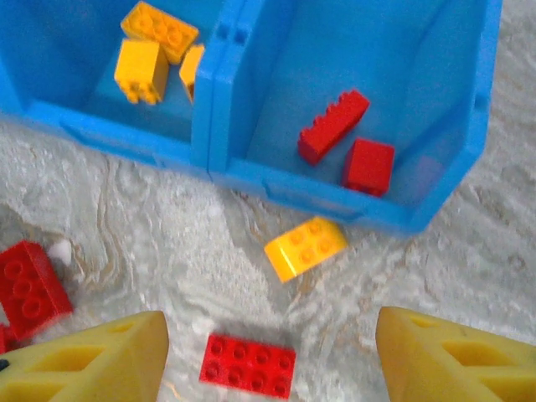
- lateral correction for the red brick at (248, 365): left
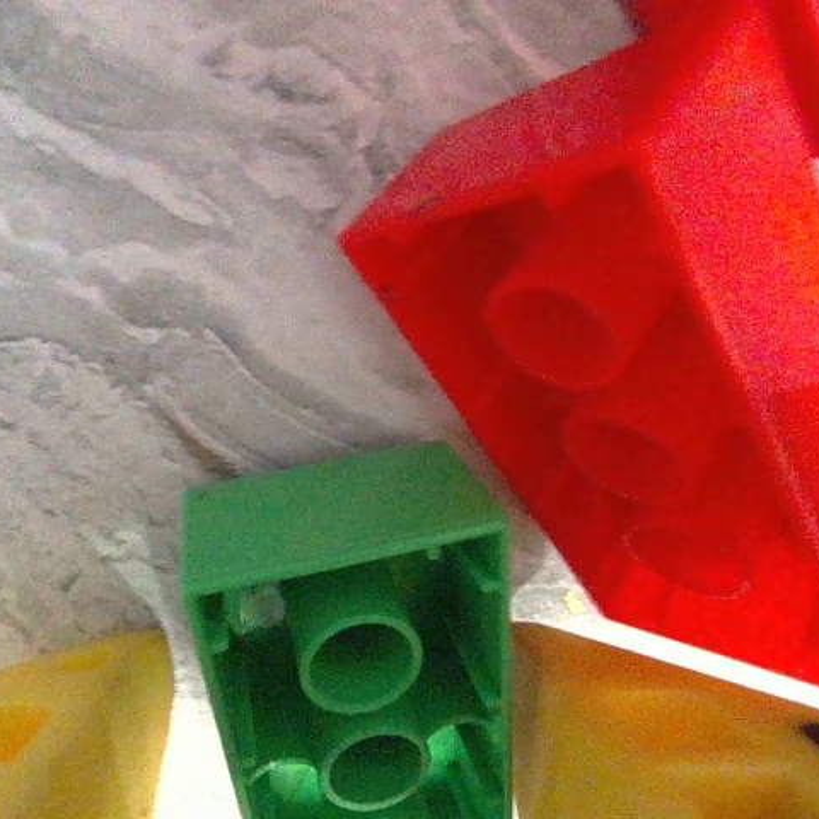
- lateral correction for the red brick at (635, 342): right
